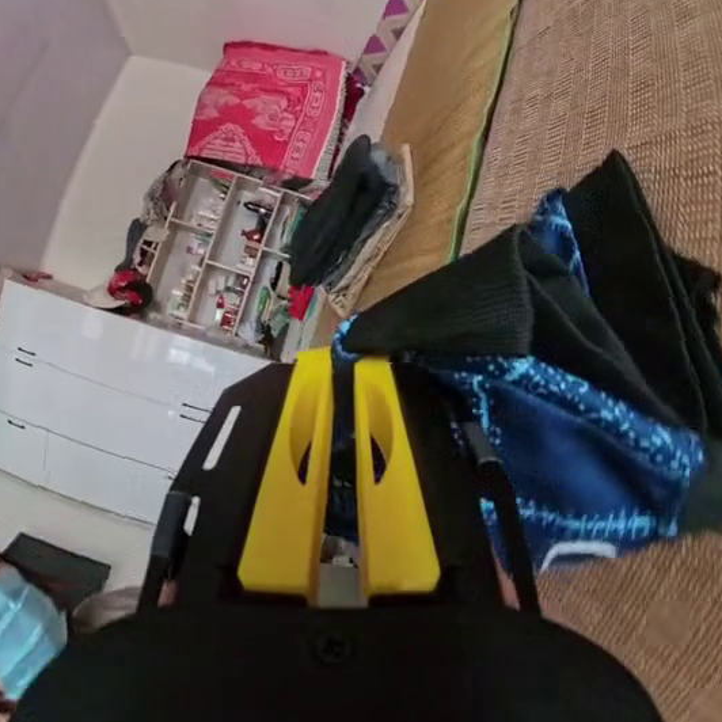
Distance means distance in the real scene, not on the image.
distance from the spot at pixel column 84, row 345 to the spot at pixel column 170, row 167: 1.51 m
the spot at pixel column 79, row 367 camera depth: 2.27 m
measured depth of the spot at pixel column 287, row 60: 2.28 m
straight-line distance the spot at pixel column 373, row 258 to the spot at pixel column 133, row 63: 3.64 m
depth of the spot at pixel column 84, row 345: 2.25 m
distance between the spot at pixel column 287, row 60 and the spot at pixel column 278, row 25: 0.29 m
